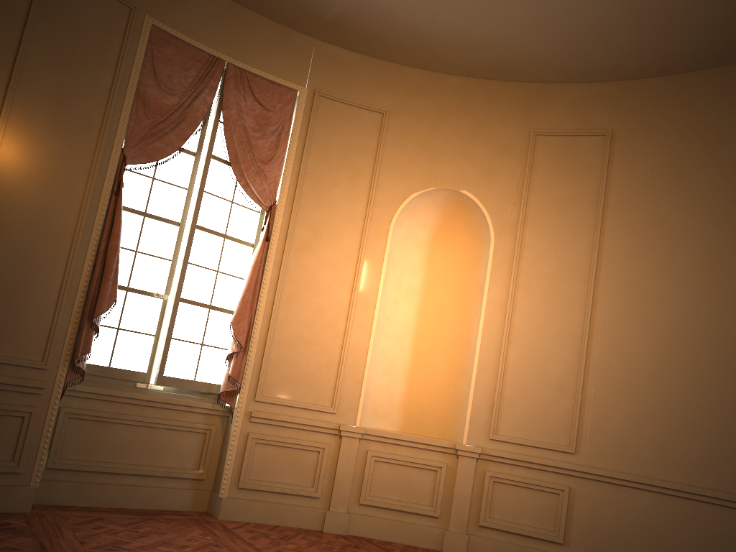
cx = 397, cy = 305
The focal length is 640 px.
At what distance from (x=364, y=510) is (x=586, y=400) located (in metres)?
2.07

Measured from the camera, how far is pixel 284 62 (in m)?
5.66

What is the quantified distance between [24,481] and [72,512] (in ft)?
1.33

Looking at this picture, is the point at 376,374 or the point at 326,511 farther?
the point at 376,374

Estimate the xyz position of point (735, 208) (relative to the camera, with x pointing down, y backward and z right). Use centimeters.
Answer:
(-74, -491, 260)

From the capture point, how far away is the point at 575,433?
204 inches

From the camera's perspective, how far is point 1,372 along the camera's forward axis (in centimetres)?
423

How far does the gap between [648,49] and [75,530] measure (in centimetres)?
552

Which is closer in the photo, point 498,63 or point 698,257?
point 698,257

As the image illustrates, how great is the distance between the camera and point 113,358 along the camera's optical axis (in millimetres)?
4979

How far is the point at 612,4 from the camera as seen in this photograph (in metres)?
4.72

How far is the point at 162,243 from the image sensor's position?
206 inches

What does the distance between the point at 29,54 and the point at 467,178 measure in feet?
11.6

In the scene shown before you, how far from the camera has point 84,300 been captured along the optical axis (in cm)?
463

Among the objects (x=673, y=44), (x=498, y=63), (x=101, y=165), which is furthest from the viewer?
(x=498, y=63)

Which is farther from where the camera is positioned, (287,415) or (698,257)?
(287,415)

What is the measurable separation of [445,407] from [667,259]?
90.6 inches

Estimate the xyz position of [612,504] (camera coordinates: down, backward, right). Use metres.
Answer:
(1.55, -4.96, 1.67)

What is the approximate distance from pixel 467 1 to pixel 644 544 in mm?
4357

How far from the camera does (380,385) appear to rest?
5870 mm

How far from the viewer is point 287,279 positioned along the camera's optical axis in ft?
18.1

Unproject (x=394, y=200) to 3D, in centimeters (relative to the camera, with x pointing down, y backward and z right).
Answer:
(-96, -582, -2)

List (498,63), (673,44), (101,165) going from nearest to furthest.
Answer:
(101,165)
(673,44)
(498,63)
